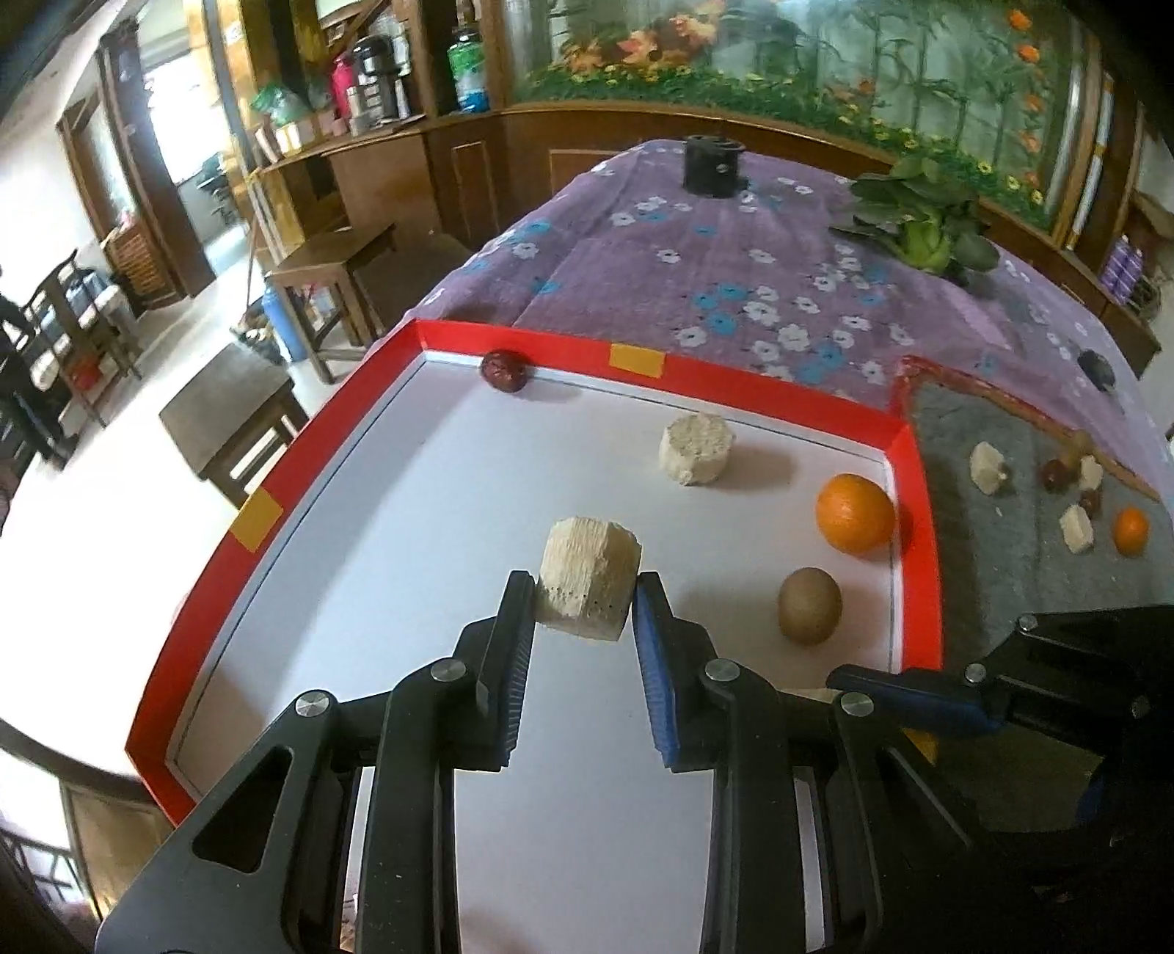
If the red tray seen at (914, 528) stays put, which way does the dark date go to reach it, right or left? Right
Does the faceted chunk measure narrower than 0.43 inches? Reply YES or NO. NO
In the wrist camera image, does the dark date need to be moved right or left to be at the round pale slice? Right
Please say whether the faceted chunk appears left or right of the red tray seen at (914, 528) in the photo. Left
What depth direction, closer to the camera or farther from it, takes the dark date to the faceted chunk? Closer
To be placed on the faceted chunk, does the dark date have to go down or up in the frame? Down
Does the round pale slice have to move farther from or closer to the camera to get to the faceted chunk? Closer
When the dark date is moved over to the red tray seen at (914, 528), does it end up farther from the camera or closer to it? Closer
